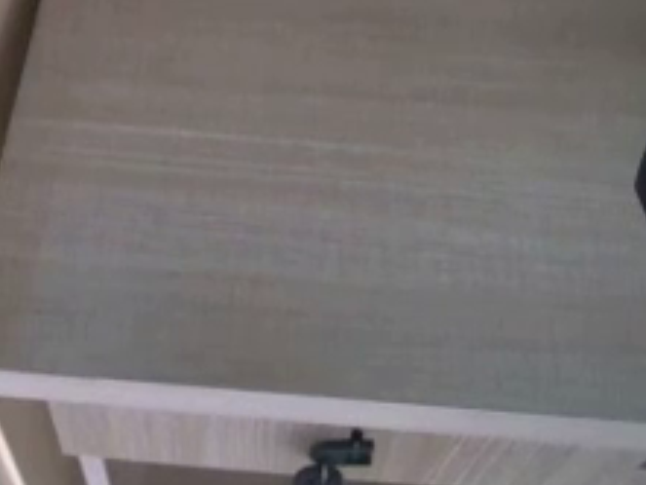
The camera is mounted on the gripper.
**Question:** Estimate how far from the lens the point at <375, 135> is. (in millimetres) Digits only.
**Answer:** 470

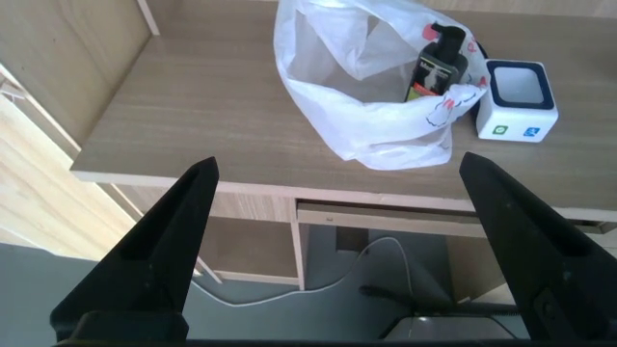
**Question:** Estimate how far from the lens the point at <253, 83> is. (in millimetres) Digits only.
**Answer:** 545

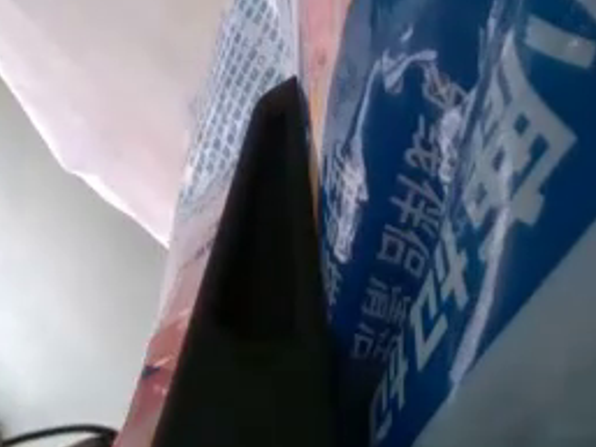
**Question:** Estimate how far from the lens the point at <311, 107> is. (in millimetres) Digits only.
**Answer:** 98

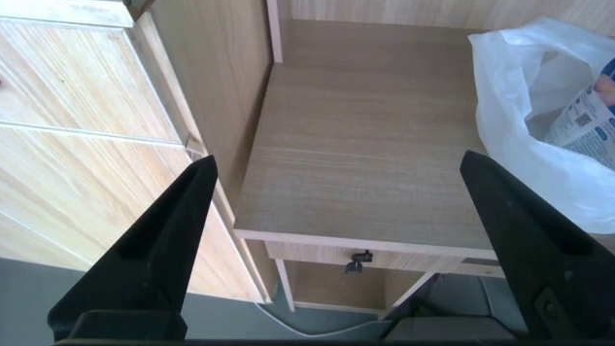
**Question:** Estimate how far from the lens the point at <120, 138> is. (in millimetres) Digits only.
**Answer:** 337

